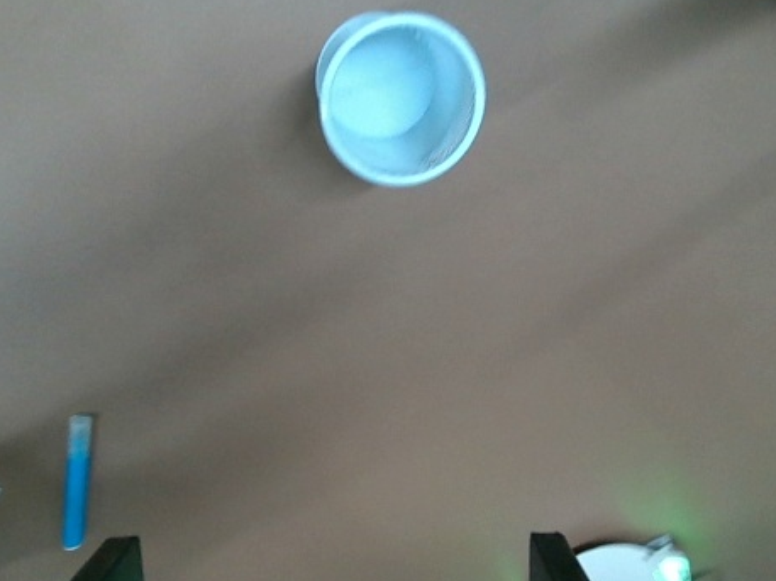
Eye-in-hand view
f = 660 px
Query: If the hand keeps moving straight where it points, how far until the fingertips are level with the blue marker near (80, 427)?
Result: 13.6 in
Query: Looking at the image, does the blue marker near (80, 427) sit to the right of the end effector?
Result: no
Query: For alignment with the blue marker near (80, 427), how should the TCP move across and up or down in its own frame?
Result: left 8.7 in; down 3.0 in
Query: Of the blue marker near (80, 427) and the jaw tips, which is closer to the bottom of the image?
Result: the jaw tips
